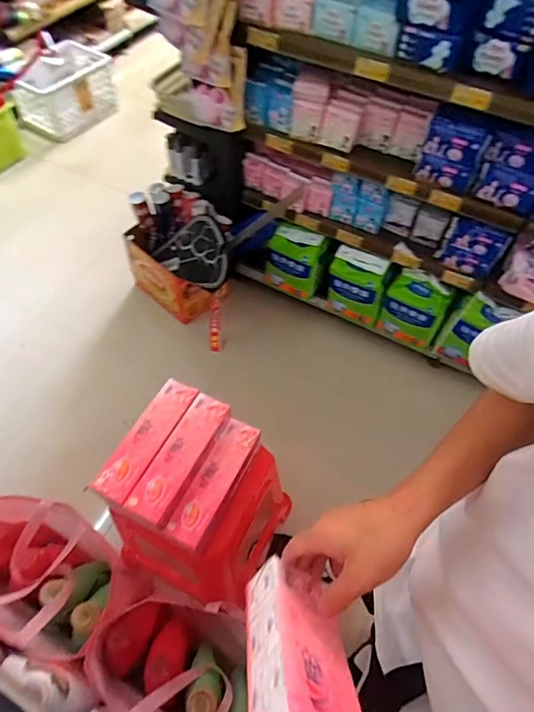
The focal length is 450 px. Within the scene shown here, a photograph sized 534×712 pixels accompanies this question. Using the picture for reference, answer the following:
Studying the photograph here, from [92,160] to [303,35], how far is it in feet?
4.081

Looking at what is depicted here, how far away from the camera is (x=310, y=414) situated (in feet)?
6.142

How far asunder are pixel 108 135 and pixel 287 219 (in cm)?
105.4

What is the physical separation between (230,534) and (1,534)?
580 mm

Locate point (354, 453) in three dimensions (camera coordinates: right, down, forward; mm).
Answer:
(379, 420, 1930)

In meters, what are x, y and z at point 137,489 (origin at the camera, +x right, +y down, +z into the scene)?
(-0.235, 0.243, 0.812)

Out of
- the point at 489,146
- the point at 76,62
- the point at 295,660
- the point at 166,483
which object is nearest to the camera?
the point at 295,660

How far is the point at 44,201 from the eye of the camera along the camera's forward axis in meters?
1.973

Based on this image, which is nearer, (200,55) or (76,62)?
(200,55)

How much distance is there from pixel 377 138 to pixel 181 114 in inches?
23.31

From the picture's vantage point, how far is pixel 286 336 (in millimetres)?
1751

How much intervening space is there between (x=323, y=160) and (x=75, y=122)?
1.619m

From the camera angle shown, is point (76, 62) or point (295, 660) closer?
point (295, 660)

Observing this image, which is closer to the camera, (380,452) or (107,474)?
(107,474)

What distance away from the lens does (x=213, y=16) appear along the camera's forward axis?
3.428 ft

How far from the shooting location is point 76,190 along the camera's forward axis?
2.004m

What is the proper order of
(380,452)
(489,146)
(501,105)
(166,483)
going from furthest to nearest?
(380,452)
(489,146)
(501,105)
(166,483)

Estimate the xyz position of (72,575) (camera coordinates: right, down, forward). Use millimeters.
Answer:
(-468, 526, 1075)

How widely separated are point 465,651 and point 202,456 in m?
0.579

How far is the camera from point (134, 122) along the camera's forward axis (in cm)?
206.1

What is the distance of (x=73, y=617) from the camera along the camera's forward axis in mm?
1001

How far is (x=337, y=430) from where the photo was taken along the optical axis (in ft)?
6.257

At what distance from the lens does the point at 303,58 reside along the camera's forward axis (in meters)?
1.140
